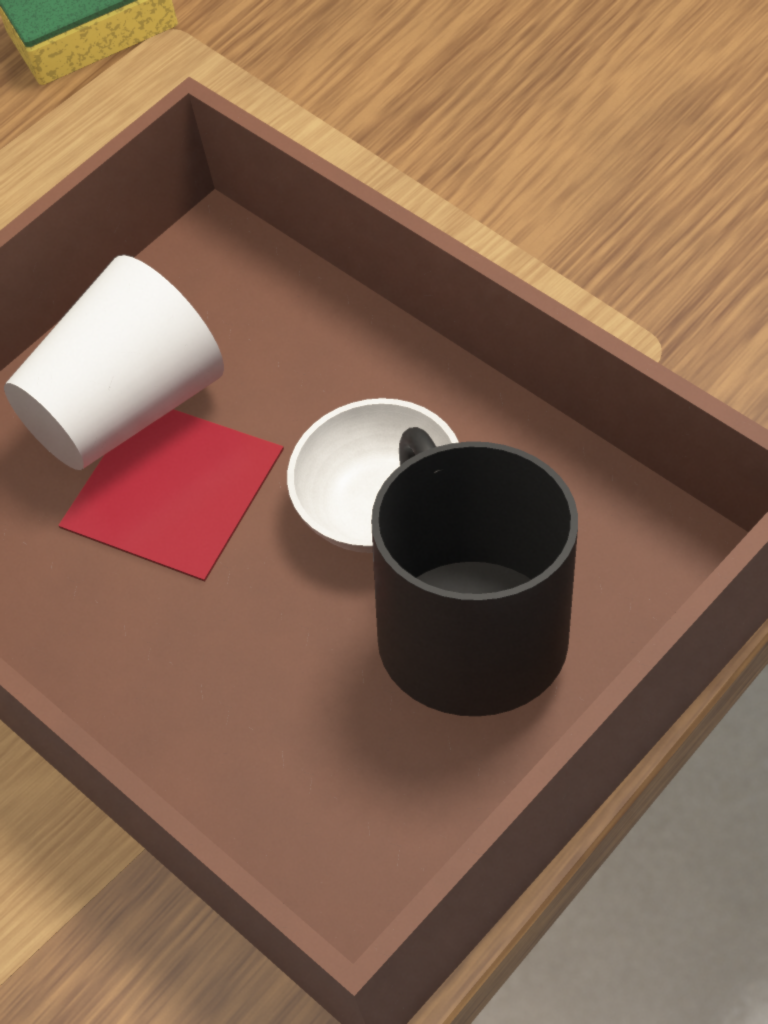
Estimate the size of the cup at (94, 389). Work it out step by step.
Physical size ≈ 10.3 cm
Endpoints: (41, 443), (185, 299)
Size in pixels = sqrt((185 - 41)^2 + (443 - 299)^2) = 204 px
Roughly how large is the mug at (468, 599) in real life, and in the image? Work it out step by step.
Physical size ≈ 11.7 cm
Endpoints: (459, 715), (481, 442)
Size in pixels = sqrt((481 - 459)^2 + (715 - 442)^2) = 274 px
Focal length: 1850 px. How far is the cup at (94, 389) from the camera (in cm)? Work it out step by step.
Distance from the camera = focal length * physical size / size in pixels = 1850 * 10.3 / 204 = 93.4 cm
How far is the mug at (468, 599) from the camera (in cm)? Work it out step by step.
Distance from the camera = focal length * physical size / size in pixels = 1850 * 11.7 / 274 = 79.0 cm
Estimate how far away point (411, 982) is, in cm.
72.9
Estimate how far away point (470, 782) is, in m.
0.806
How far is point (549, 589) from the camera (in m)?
0.748
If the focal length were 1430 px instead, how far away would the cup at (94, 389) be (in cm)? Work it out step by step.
Distance from the camera = focal length * physical size / size in pixels = 1430 * 10.3 / 204 = 72.2 cm
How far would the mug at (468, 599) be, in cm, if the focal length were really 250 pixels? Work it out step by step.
Distance from the camera = focal length * physical size / size in pixels = 250 * 11.7 / 274 = 10.7 cm
